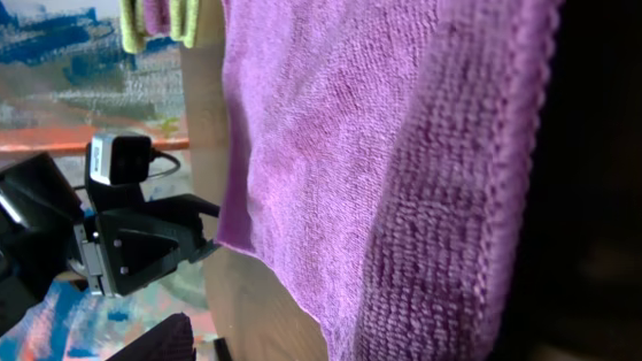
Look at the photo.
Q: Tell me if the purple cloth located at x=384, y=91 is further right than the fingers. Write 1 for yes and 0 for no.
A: 1
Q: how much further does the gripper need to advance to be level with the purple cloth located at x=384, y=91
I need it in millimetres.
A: 42
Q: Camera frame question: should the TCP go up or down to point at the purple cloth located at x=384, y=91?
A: up
